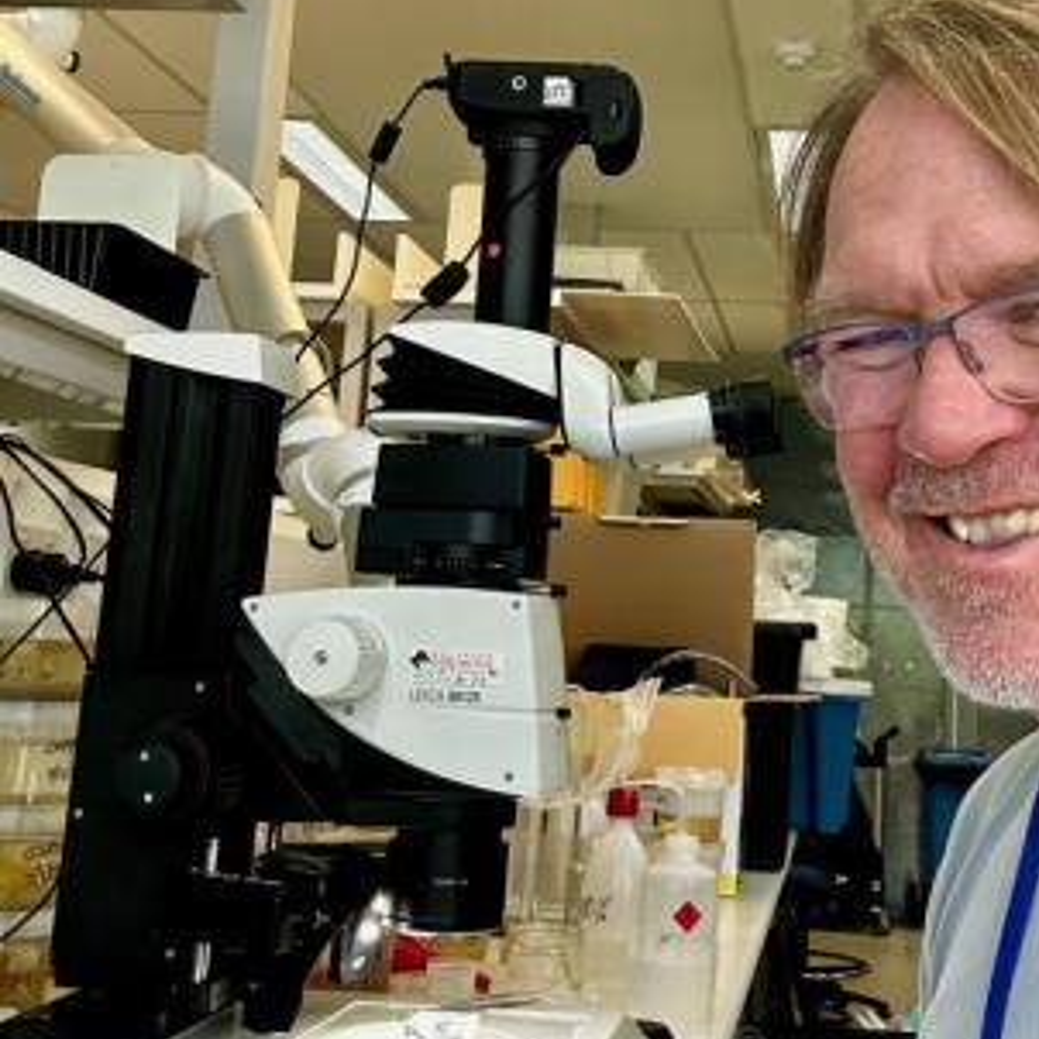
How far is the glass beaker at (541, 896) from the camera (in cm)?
199.2
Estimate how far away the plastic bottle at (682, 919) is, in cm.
206.8
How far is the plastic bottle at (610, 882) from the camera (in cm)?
209.4
